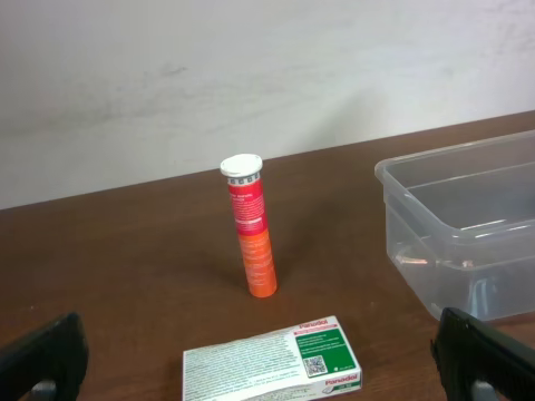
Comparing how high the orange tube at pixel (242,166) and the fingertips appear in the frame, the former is higher.
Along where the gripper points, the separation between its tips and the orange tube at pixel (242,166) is 20cm.
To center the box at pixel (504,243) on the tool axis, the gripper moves 16cm right and 6cm down.
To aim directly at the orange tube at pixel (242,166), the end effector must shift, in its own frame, down.
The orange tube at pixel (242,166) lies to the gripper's left.
